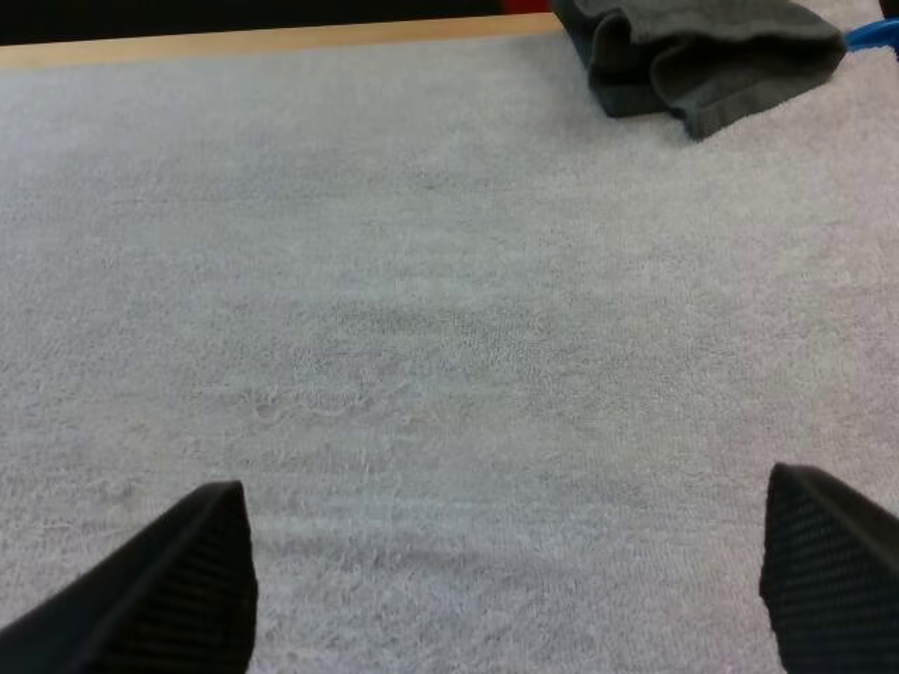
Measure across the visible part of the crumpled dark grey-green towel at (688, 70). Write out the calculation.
Actual size ≈ 16.2 cm
Opposite edges: (587, 70), (833, 70)
Size in the image = 833 - 587 = 246 px
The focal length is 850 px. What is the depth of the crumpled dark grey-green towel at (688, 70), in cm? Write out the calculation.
Depth = focal length * actual size / size in the image = 850 * 16.2 / 246 = 56.0 cm
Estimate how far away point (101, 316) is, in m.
0.51
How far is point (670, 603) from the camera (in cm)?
33.6
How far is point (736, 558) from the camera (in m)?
0.34
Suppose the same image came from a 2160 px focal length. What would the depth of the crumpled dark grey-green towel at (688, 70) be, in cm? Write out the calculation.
Depth = focal length * actual size / size in the image = 2160 * 16.2 / 246 = 142.2 cm
